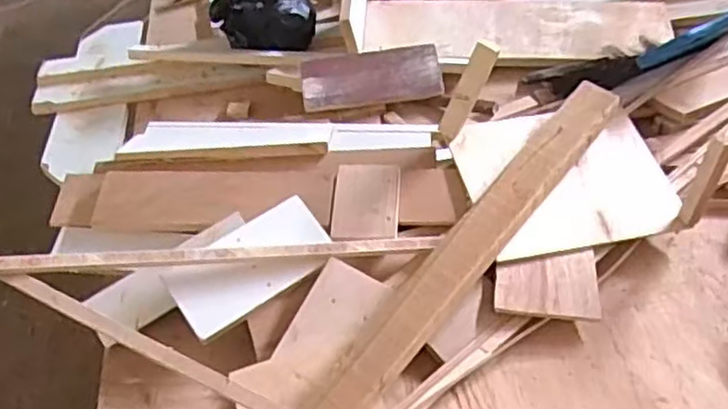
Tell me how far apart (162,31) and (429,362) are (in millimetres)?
969

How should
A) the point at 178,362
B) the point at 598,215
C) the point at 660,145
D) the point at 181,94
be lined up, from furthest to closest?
1. the point at 181,94
2. the point at 660,145
3. the point at 598,215
4. the point at 178,362

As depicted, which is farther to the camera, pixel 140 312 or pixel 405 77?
pixel 405 77

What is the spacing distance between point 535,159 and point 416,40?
0.446 m

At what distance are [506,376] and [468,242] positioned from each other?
15.5 cm

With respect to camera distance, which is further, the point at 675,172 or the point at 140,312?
the point at 675,172

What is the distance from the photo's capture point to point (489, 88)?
1.169 metres

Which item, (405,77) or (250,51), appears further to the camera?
(250,51)

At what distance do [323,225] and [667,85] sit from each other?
1.842 feet

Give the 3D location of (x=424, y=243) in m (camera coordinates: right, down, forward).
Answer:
(0.075, 0.047, 0.858)

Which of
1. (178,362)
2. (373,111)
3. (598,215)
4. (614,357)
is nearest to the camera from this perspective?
(178,362)

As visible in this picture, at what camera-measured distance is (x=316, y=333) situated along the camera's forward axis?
79.0cm

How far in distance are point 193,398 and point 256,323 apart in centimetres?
10.9

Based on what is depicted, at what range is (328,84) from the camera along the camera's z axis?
1112mm

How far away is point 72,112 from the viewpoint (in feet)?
4.010

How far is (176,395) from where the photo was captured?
79.7cm

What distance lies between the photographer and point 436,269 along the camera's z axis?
780 mm

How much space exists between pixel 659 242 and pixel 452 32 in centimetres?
53.1

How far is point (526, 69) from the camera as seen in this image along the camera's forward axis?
117.6 cm

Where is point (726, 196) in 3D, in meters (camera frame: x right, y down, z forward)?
(0.487, -0.011, 0.937)

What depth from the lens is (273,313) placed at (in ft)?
2.686

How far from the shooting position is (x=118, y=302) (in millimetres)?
840

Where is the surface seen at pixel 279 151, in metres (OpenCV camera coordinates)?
(-0.119, -0.075, 0.981)
